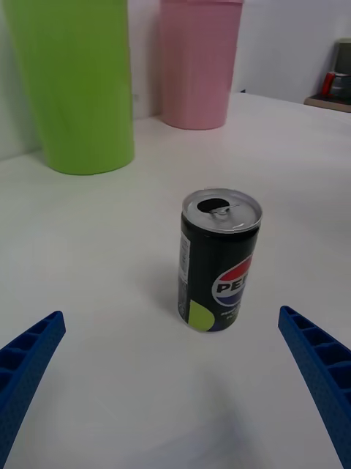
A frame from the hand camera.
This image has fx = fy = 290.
<question>Looking at the picture, what's the actual width of the can?</question>
<answer>approximately 4.8 cm</answer>
<question>What's the camera's distance to the can?</question>
<answer>approximately 17.3 cm</answer>
<question>How long do you think the can is?</question>
<answer>approximately 11.0 cm</answer>
